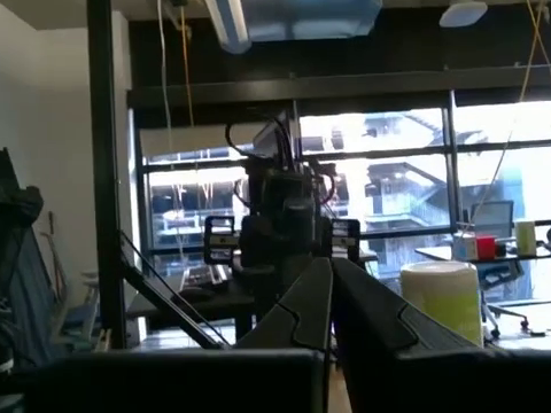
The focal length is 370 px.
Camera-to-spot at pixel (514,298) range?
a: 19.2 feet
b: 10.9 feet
b
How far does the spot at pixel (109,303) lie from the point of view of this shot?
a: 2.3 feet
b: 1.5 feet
a
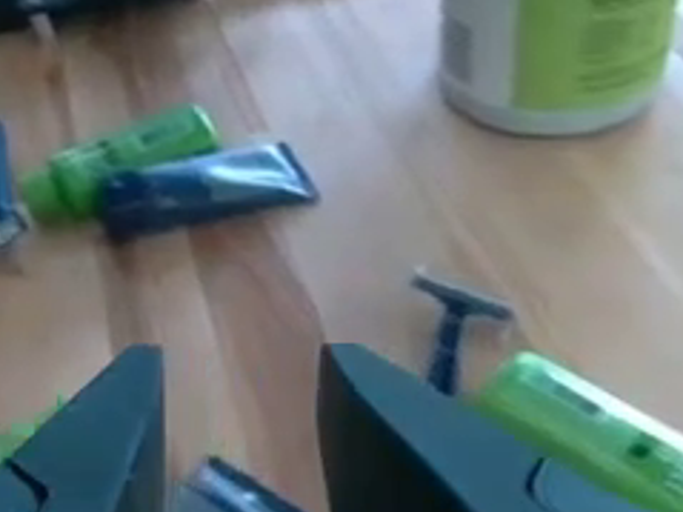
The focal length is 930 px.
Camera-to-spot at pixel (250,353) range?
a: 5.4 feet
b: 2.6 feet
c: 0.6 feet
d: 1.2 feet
d
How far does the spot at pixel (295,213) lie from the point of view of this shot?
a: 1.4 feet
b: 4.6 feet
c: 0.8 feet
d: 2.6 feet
a
